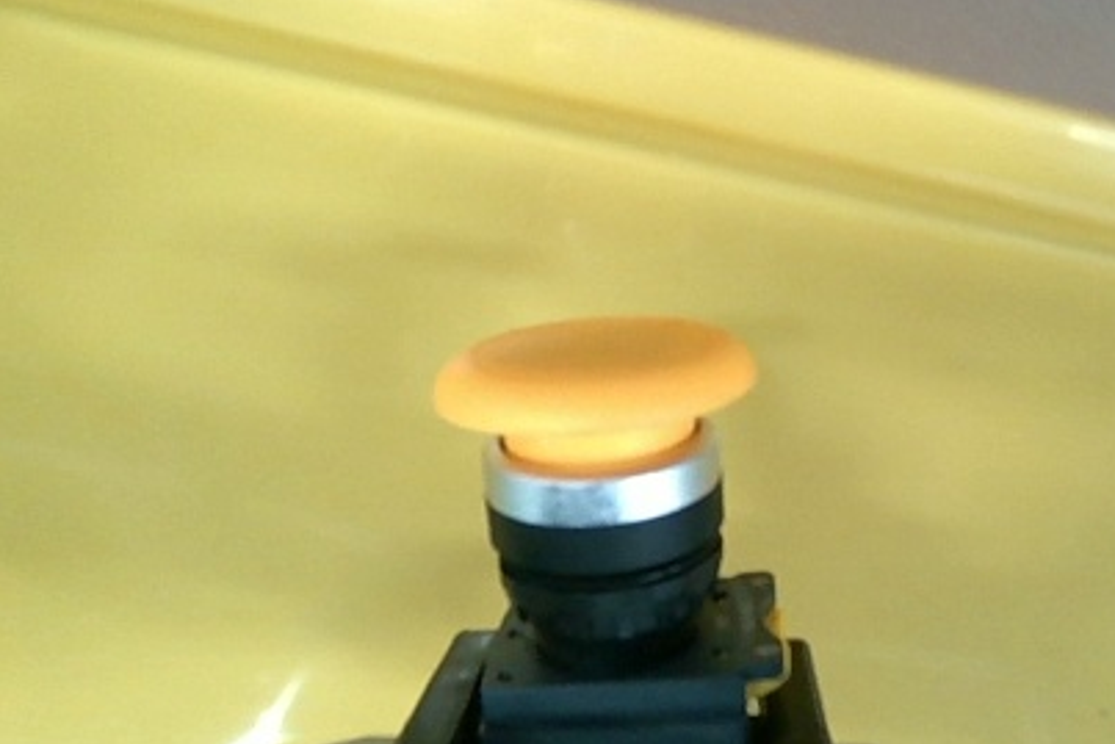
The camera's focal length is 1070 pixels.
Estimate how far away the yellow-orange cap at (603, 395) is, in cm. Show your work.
Real size ~ 3.7 cm
Edge pixels: (435, 395), (737, 395)
Size in the image = 737 - 435 = 302 px
Depth = focal length * real size / size in the image = 1070 * 3.7 / 302 = 13.1 cm
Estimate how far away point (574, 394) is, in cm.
12.7
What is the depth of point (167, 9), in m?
0.152
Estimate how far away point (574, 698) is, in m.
0.129
